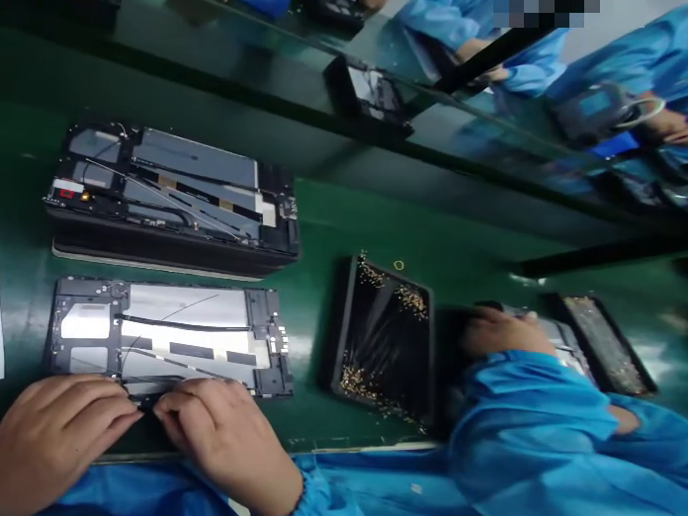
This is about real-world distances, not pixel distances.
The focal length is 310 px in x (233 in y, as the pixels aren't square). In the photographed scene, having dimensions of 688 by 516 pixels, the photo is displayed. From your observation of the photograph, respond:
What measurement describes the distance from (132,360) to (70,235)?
0.538ft

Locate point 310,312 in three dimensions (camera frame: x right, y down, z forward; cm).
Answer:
(-3.4, 9.5, 45.9)

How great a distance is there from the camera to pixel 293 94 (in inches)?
36.04

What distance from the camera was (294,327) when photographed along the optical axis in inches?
17.10

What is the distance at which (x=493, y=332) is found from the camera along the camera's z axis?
0.592m

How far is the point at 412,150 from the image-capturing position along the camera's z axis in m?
0.922

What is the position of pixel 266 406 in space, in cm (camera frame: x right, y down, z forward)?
(-6.6, 21.3, 33.9)

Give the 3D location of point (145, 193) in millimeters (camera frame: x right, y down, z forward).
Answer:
(-151, -81, 241)

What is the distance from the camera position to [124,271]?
27.6 cm

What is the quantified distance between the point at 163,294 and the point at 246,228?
0.118 meters

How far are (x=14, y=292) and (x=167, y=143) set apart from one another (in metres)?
0.247

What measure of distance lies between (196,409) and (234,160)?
0.321 metres

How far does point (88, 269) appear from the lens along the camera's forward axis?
0.801ft

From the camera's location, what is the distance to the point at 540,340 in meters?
0.580

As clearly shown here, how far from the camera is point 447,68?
1.183 m

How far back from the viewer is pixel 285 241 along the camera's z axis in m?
0.332

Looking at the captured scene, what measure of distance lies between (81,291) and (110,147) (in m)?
0.177
